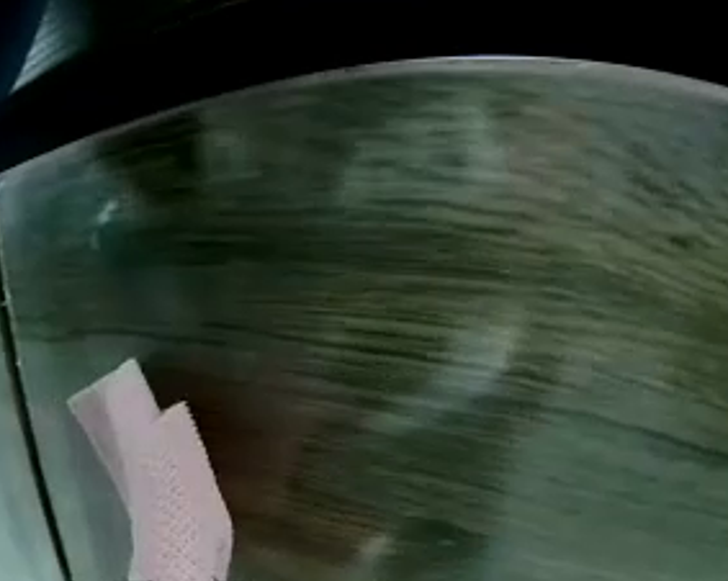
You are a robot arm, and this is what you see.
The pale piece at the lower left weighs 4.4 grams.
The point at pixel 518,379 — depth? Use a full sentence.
The distance from the camera to the point at pixel 518,379 is 9.0 centimeters.
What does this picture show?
A pale pink, textured piece, probably a gripper finger, is in front of a streaky, blurred greenish-brown surface with a dark curved border above it.
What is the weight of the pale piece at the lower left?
It weighs 4.4 grams.
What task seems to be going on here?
Can't tell from this view
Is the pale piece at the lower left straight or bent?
It is bent.
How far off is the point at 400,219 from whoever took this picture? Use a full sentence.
The camera is separated from the point at 400,219 by 9.1 centimeters.
